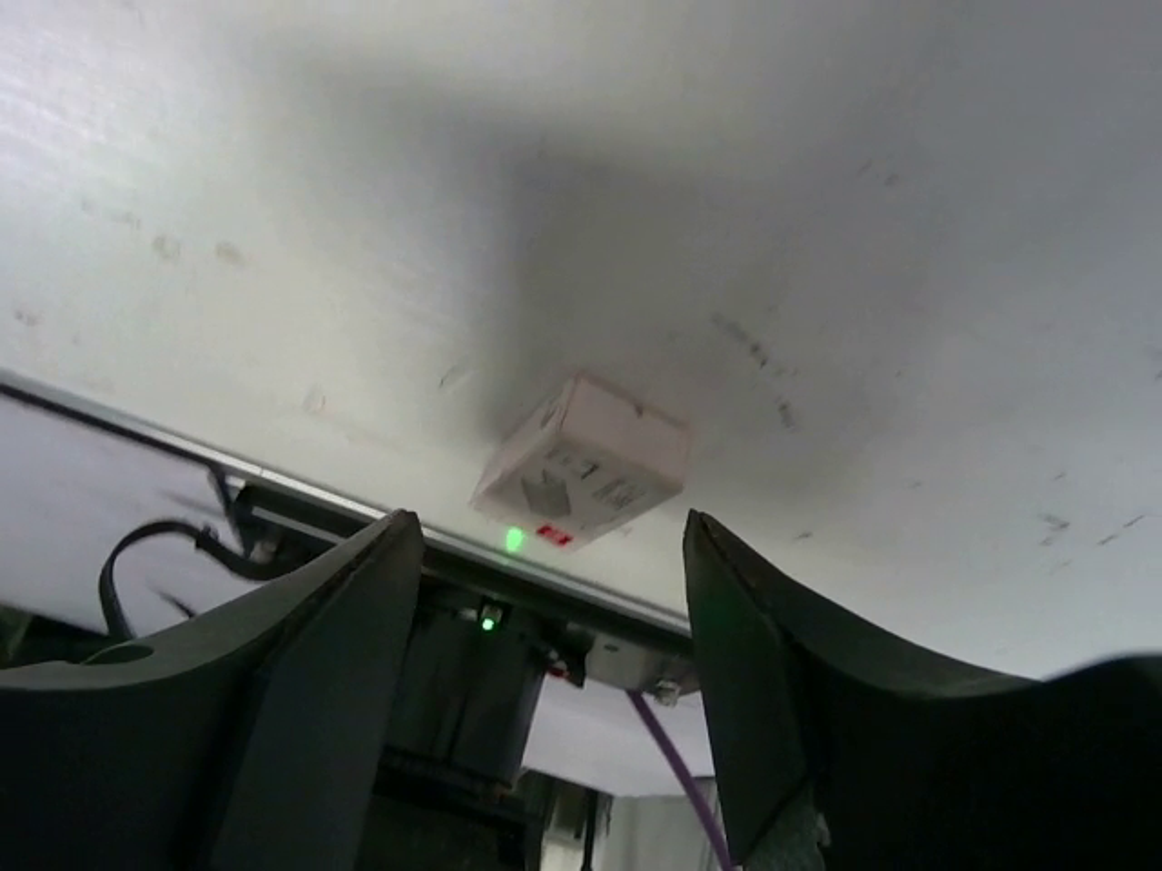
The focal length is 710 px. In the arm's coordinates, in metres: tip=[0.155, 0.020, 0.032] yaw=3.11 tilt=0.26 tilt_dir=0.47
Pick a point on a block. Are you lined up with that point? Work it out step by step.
Block: pixel (585, 459)
Spot straight below the gripper: (565, 476)
Error right in the image: about 0.005 m
Error up in the image: about 0.008 m
Image right, in the arm's axes = (cos(yaw), sin(yaw)) = (cos(3.11), sin(3.11)) = (-1.000, 0.032)
Image up, in the arm's axes = (-sin(yaw), cos(yaw)) = (-0.032, -1.000)
Move = error right * image right + error up * image up = 0.005 * (-1.000, 0.032) + 0.008 * (-0.032, -1.000) = (-0.005, -0.008) m
New position = tip + move = (0.155, 0.020) + (-0.005, -0.008) = (0.150, 0.012) m
Length of the move = sqrt((-0.005)^2 + (-0.008)^2) = 0.009 m
Lined up (within 0.02 m)? 0.009 < 0.02, so yes
